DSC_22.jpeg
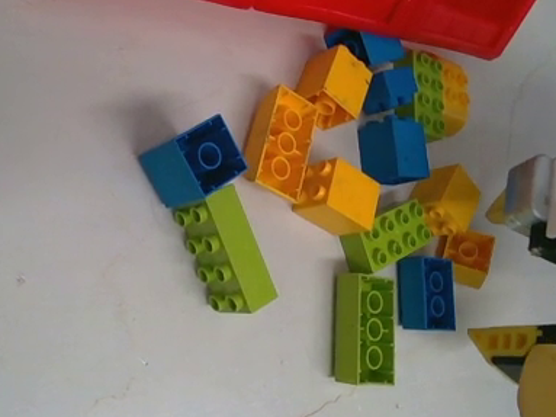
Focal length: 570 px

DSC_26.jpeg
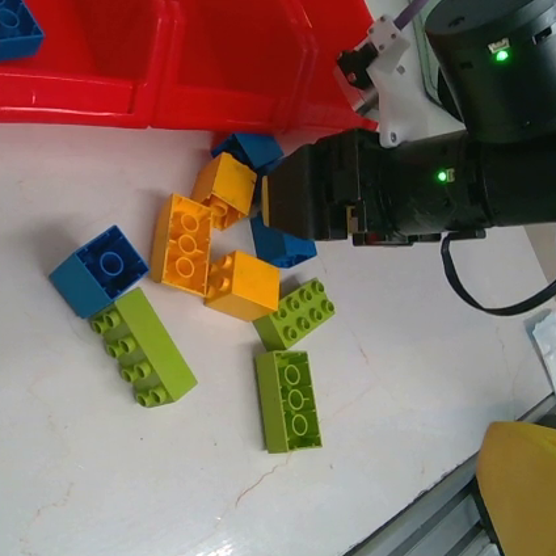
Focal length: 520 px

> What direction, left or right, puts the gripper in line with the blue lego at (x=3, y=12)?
left
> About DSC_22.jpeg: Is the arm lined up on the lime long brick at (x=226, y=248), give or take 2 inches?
no
